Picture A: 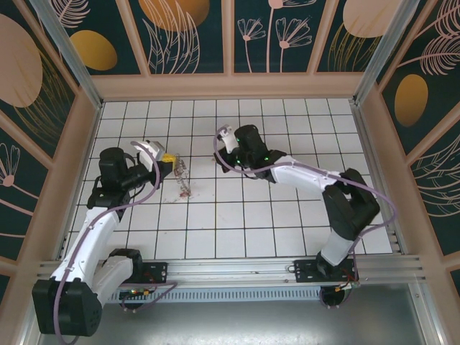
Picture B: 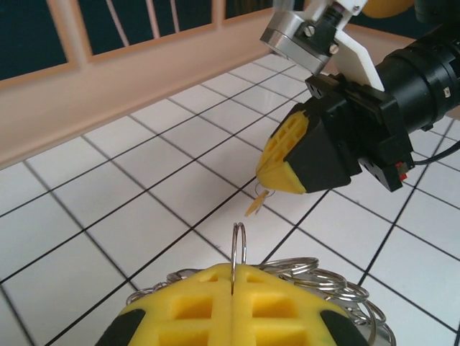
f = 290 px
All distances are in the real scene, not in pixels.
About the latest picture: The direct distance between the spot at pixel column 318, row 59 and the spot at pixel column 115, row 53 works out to forty-eight centimetres.
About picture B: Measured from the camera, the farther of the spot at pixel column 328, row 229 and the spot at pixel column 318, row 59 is the spot at pixel column 328, row 229.
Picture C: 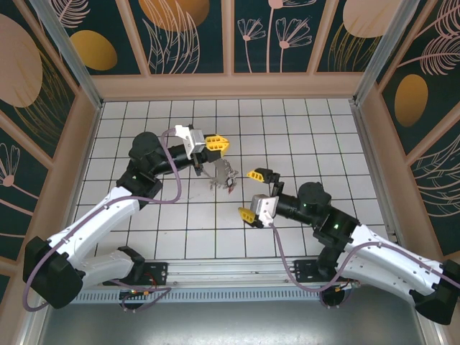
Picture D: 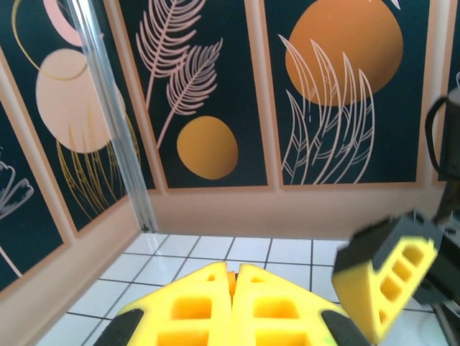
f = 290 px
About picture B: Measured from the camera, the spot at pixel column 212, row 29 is sixty-nine centimetres away.
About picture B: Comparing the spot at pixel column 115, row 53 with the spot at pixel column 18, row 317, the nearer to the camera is the spot at pixel column 18, row 317.
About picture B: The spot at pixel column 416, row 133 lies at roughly fifty-seven centimetres from the camera.
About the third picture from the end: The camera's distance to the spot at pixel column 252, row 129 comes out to fifty-five centimetres.
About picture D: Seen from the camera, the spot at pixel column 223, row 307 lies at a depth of seven centimetres.
